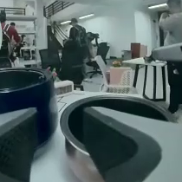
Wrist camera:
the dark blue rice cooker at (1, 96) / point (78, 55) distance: 2.15 m
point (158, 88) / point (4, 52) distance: 2.98 m
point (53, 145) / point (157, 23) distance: 6.58 m
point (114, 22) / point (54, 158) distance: 5.30 m
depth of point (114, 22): 4.70 m
